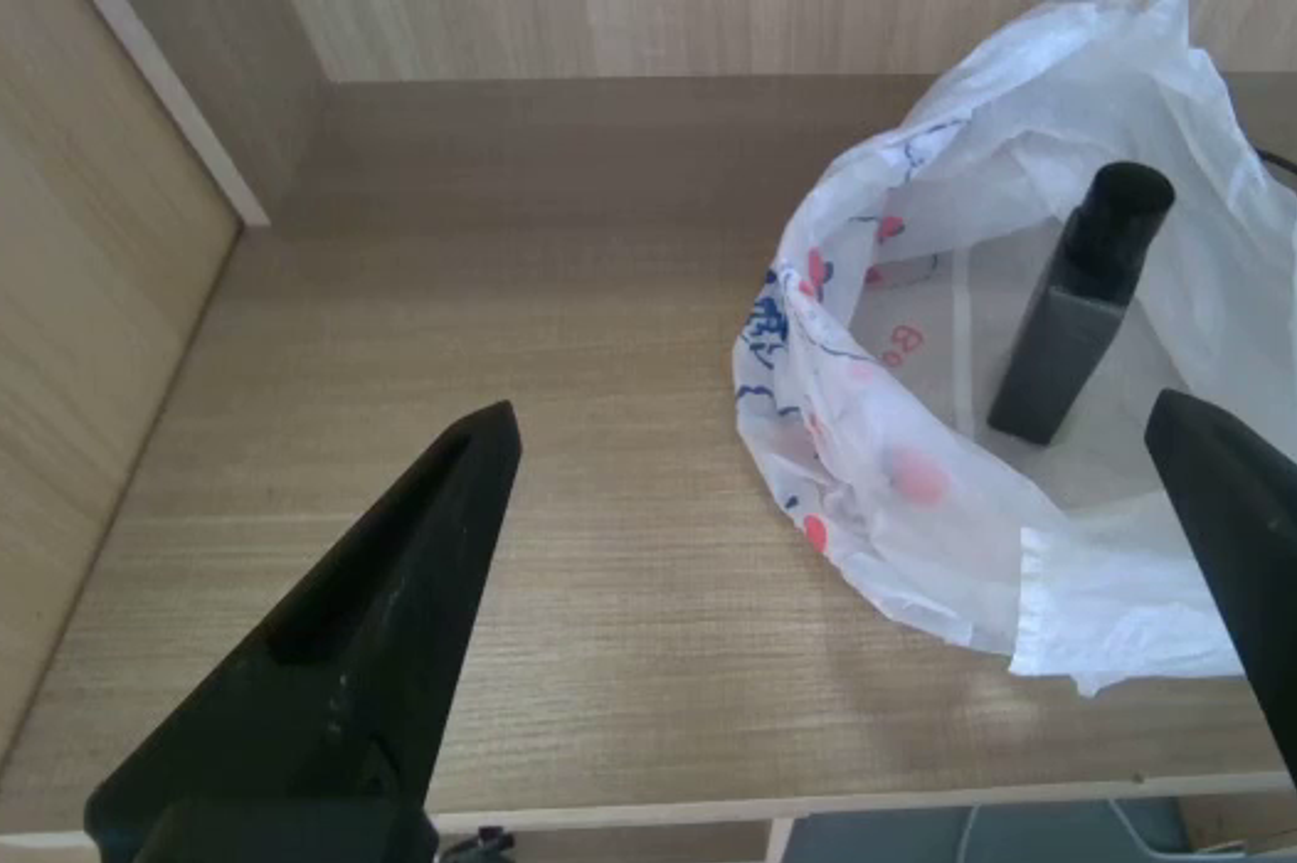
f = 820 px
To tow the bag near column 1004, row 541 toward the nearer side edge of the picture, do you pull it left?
no

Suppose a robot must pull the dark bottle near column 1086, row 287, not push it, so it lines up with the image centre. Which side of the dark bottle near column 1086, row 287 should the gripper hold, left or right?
left

